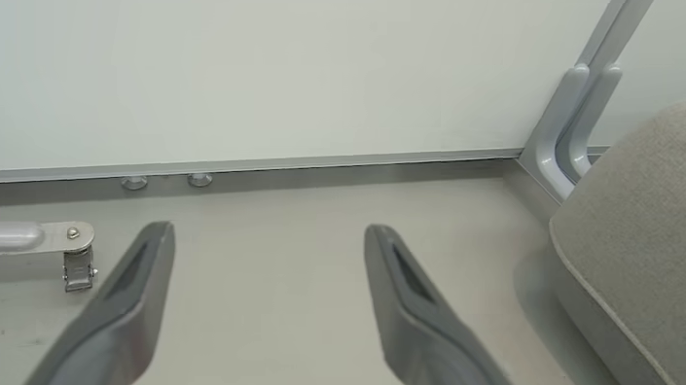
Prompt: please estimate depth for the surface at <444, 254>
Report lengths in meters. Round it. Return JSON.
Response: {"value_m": 0.76}

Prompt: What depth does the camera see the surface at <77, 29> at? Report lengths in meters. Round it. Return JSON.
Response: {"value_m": 0.49}

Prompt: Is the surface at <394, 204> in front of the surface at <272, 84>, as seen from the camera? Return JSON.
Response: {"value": false}

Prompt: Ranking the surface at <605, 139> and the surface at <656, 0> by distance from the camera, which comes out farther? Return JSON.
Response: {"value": "surface at <605, 139>"}

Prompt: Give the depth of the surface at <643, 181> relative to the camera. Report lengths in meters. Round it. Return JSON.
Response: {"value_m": 0.54}

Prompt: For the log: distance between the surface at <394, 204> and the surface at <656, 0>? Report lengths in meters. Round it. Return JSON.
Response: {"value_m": 0.47}

